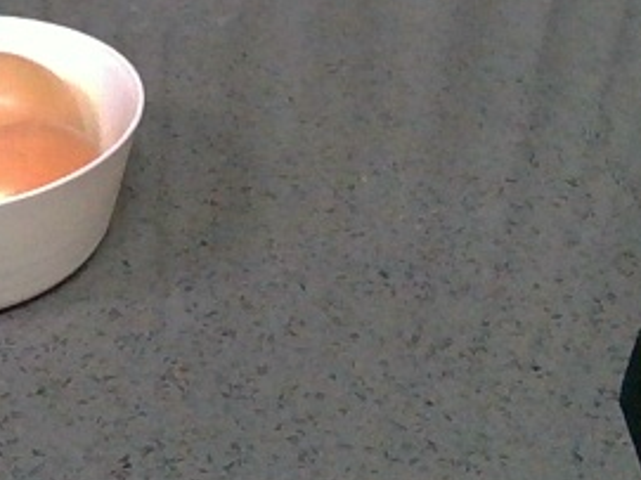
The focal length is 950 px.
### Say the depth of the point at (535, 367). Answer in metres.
It's roughly 0.269 metres from the lens.

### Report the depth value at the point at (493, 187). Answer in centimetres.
That's 34.0 centimetres.

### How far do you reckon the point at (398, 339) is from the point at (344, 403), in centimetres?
About 3.1 centimetres.

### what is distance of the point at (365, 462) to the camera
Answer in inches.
I'd estimate 9.2 inches.

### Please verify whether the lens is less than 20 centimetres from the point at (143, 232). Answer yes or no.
No

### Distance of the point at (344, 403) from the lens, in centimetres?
The depth is 24.8 centimetres.

